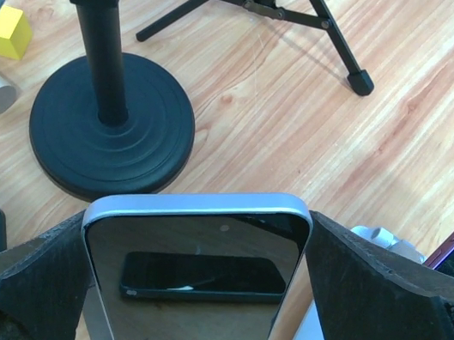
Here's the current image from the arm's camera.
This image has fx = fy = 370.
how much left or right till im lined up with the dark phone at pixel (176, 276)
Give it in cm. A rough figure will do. Left 1 cm
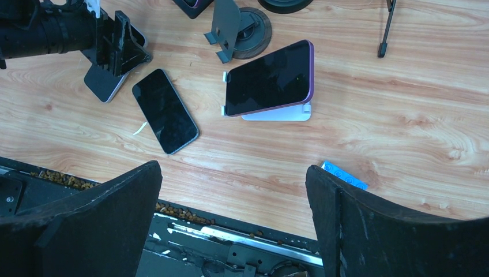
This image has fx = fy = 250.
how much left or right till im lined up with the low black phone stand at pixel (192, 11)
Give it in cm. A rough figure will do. Left 8 cm
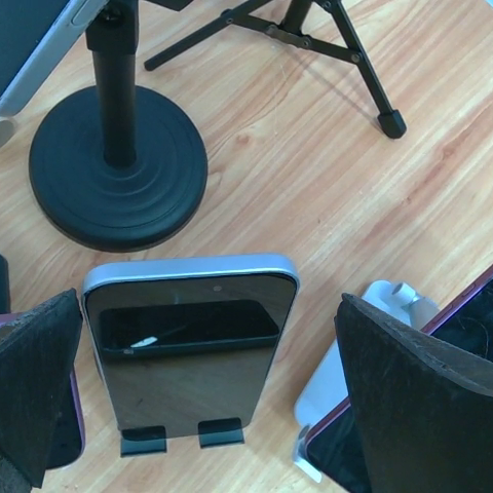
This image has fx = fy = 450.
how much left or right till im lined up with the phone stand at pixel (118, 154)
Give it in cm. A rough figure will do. Left 5 cm
